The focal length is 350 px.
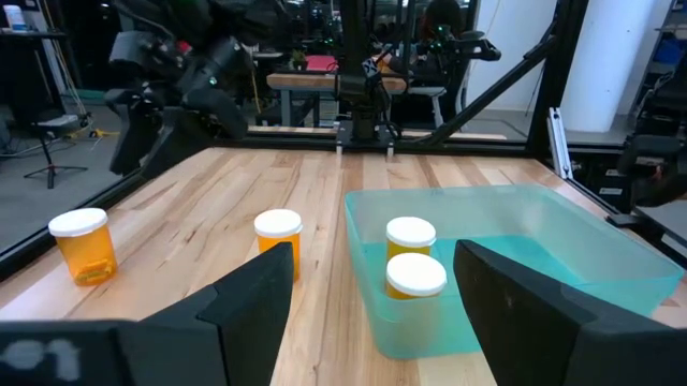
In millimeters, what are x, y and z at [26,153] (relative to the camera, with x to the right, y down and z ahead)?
(-2886, -387, 3101)

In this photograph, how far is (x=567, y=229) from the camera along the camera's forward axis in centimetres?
39.6

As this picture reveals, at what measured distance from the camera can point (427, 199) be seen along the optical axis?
416 millimetres

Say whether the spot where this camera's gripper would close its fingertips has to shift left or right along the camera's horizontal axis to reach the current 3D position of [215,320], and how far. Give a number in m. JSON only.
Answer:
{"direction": "left", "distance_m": 0.033}

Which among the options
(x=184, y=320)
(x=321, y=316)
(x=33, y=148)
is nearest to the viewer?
(x=184, y=320)

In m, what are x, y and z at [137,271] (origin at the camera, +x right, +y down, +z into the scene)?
(-0.226, 0.082, 0.375)

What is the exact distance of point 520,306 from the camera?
7.1cm

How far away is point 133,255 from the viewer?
0.401 m

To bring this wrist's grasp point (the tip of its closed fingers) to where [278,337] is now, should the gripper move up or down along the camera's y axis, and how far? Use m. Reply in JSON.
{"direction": "down", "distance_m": 0.018}

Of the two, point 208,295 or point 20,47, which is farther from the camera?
point 20,47

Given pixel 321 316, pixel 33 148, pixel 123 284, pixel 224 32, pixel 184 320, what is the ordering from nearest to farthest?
1. pixel 184 320
2. pixel 321 316
3. pixel 123 284
4. pixel 224 32
5. pixel 33 148

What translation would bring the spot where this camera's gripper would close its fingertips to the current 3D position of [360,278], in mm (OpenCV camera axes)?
(3, 60, 226)

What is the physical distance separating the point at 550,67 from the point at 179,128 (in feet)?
2.218

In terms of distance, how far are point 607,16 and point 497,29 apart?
0.913 meters

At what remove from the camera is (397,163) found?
2.299ft

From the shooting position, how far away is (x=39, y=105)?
3110 millimetres

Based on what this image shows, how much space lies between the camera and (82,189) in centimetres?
247.3

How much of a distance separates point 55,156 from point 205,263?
11.964ft

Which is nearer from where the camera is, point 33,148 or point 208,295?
point 208,295

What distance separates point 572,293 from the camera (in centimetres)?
6.8

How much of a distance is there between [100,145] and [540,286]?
408.5 cm

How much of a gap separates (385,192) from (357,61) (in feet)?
1.142

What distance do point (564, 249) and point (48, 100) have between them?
4.179 m

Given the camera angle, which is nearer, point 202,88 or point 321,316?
point 321,316

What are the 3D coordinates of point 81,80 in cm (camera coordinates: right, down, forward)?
(-287.0, -125.5, 371.9)

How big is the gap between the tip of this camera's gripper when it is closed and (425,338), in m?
0.186

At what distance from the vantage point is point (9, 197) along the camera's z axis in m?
2.324
